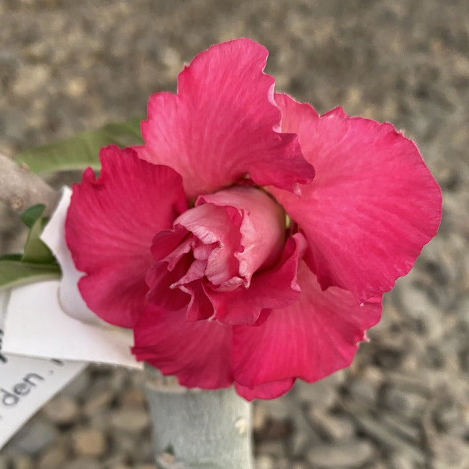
Prompt: How wide do my fingers need to spread to hold the inner petal cluster near (217, 250), in cm? A rough figure will do. Tell me briefly.
Response: Roughly 3 centimeters.

Prompt: Please work out how wide the pink flower near (248, 229) is. I need it in cm. A rough figure will do. Tell me briefly.
Response: Looks like 7 centimeters.

Prompt: width of the dark pink petal near (359, 200), in cm? A rough figure will do. Tell me briefly.
Response: Something like 3 centimeters.

Prompt: How far away from the viewer does the white plastic plant label near (60, 331) sit, in cm? A rough figure will do. Tell me briefly.
Response: 19 centimeters, roughly.

Prompt: From the camera, how far is the dark pink petal near (359, 200), in cm? A rough figure will do. Answer in a sentence.
Response: It's roughly 15 centimeters from the lens.

Prompt: please estimate depth for the pink flower near (248, 229)
I need it in cm. A rough figure will do. Tell me briefly.
Response: Around 16 centimeters.

